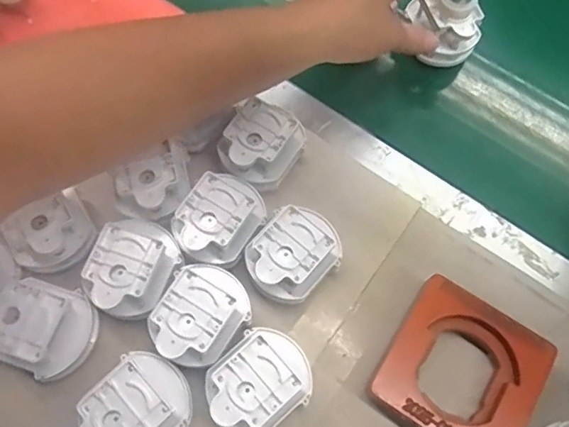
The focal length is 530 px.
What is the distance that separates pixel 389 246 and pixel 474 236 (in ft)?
0.236

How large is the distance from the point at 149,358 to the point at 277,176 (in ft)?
0.538

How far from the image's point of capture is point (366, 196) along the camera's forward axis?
0.431 metres

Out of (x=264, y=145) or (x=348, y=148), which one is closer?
(x=264, y=145)

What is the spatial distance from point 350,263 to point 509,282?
127mm

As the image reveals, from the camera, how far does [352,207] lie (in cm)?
42.6

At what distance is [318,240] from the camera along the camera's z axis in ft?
1.208

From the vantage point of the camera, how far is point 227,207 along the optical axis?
375mm

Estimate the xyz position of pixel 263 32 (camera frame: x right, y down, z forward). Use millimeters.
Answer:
(-13, -116, 336)

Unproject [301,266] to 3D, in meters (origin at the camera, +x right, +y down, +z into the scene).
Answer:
(0.012, 0.036, 0.363)

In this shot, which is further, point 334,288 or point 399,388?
point 334,288

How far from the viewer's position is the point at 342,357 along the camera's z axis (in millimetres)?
385

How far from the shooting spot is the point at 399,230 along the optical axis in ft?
1.386

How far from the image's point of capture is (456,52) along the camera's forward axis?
1.541 feet

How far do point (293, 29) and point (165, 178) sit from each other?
0.138 meters

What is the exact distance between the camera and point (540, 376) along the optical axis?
1.177 feet

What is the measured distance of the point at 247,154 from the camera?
0.389m

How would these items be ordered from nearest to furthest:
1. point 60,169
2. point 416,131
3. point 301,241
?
1. point 60,169
2. point 301,241
3. point 416,131

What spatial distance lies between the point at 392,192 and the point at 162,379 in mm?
229

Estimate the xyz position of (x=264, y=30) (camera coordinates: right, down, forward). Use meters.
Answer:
(-0.012, -0.117, 0.335)

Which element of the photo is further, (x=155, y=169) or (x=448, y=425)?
(x=155, y=169)

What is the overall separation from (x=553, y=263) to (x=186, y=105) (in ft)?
1.019

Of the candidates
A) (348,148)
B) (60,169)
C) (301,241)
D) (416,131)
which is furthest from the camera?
(416,131)
